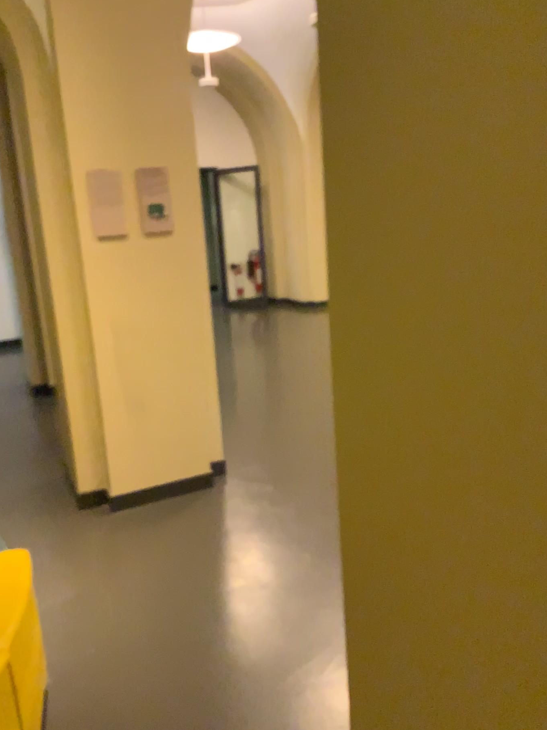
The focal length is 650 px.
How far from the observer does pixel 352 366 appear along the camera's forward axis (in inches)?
26.5

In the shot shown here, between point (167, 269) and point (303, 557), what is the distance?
1.55 m

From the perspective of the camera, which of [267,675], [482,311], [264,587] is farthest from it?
[264,587]

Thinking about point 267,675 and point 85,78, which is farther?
point 85,78

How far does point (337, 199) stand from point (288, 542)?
2486 mm

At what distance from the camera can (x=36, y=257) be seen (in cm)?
328

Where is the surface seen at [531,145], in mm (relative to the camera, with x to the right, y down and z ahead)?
(167, -143, 423)

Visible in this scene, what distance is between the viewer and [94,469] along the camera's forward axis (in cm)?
340

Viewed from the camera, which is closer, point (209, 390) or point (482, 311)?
point (482, 311)

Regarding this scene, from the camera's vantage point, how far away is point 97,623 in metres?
2.45

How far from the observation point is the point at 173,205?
3216 millimetres

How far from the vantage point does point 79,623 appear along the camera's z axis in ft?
8.08

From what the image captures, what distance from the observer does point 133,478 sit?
3.44 metres

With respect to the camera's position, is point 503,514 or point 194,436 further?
point 194,436

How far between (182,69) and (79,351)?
146 centimetres

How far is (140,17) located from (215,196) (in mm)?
913

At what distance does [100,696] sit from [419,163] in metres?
2.08

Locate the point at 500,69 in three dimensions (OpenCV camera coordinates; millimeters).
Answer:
(153, -199, 437)

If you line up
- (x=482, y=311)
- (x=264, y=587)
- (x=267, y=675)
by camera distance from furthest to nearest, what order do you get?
(x=264, y=587)
(x=267, y=675)
(x=482, y=311)

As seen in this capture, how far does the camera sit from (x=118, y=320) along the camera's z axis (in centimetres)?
325

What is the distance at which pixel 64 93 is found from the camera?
2.99 meters

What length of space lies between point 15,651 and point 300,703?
842 millimetres

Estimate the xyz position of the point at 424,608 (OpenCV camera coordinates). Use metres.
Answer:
(0.14, 0.23, 0.62)
